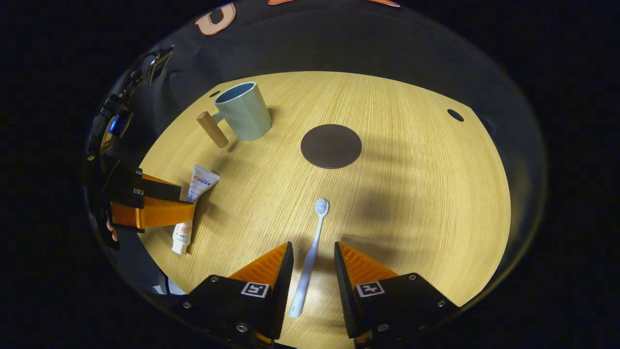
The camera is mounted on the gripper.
width of the dark round coaster at 330,142 less than 2 inches?
(A) Yes (B) No
-> (B) No
with the dark round coaster at 330,142 as reference, is the white toothbrush at 321,205 up or down in the image
(A) down (B) up
-> (A) down
On screen, must the white toothbrush at 321,205 move down or up to reach the cup at 240,103?
(A) down (B) up
-> (B) up
